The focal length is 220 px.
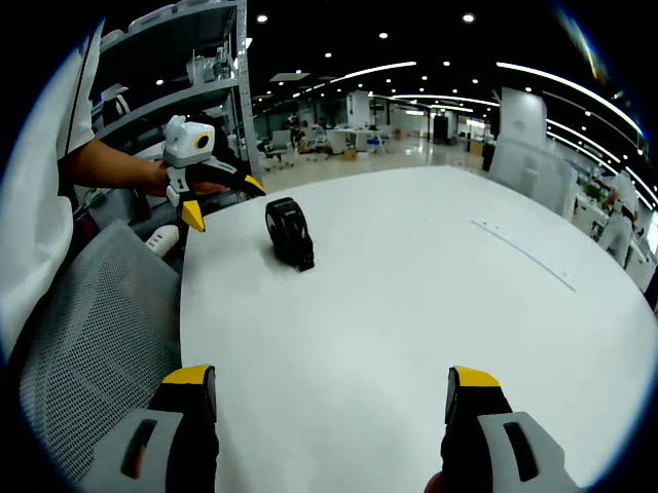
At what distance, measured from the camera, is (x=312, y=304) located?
0.818ft

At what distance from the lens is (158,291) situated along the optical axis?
251 mm

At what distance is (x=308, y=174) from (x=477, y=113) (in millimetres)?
5013

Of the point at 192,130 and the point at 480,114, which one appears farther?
the point at 480,114

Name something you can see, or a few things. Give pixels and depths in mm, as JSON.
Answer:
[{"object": "tape measure", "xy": [289, 232], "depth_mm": 290}]

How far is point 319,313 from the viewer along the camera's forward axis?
238 mm

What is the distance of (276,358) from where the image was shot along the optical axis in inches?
7.60

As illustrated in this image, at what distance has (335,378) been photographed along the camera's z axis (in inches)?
6.88

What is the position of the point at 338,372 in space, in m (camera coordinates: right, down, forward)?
(0.006, 0.102, 0.180)

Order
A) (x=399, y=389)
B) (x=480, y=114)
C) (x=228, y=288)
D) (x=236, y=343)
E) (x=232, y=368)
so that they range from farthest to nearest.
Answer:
1. (x=480, y=114)
2. (x=228, y=288)
3. (x=236, y=343)
4. (x=232, y=368)
5. (x=399, y=389)

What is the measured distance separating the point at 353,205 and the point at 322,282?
245 millimetres

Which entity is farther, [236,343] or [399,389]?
[236,343]

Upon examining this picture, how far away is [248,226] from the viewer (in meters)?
0.425

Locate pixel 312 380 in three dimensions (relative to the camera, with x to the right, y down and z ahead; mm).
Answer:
(-18, 108, 174)

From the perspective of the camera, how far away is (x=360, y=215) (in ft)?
1.392

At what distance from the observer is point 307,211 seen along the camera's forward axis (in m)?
0.456

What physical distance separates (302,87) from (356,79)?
1466mm

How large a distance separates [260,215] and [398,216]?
302 millimetres
